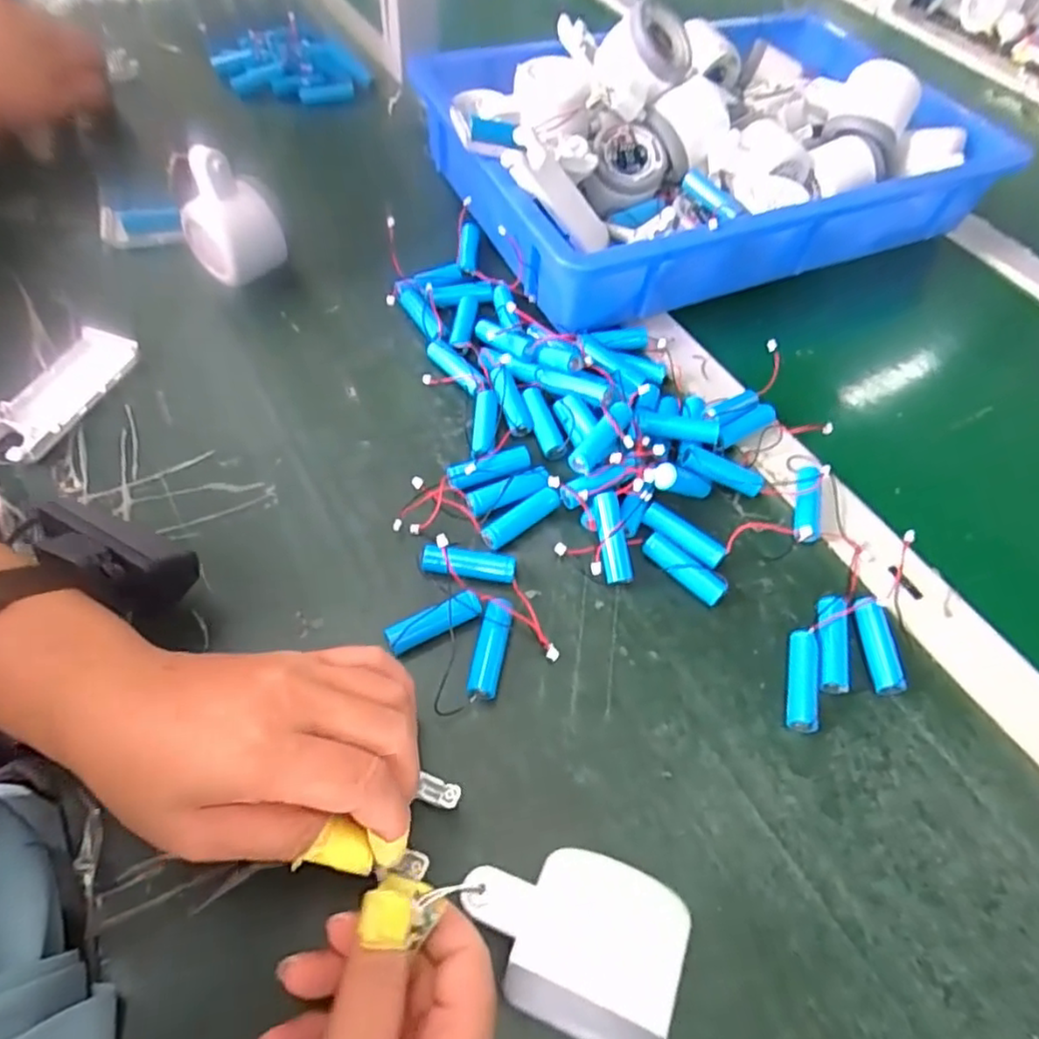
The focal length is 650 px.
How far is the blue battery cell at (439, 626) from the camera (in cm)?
33.7
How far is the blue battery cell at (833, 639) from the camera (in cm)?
34.6
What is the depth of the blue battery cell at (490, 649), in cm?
33.2
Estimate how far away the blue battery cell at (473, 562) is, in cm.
35.7
